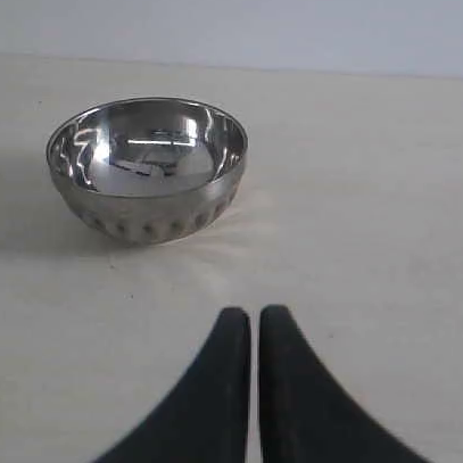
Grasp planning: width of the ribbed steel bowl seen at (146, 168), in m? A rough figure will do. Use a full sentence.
Measured across, the ribbed steel bowl seen at (146, 168) comes to 0.13 meters.

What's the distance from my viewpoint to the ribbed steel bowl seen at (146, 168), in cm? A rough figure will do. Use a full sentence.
The range from the camera to the ribbed steel bowl seen at (146, 168) is 43 centimeters.

